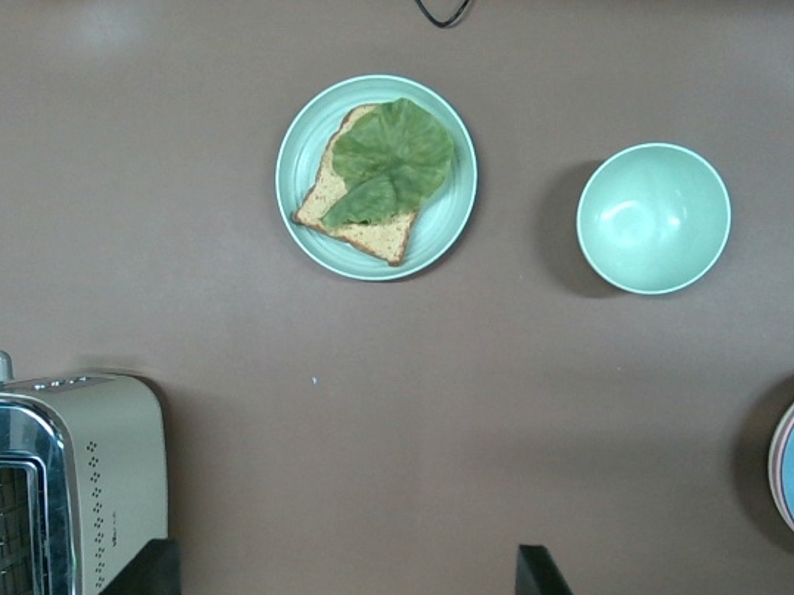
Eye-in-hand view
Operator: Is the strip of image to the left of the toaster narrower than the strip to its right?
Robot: Yes
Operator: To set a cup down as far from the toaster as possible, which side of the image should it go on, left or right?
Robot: Right
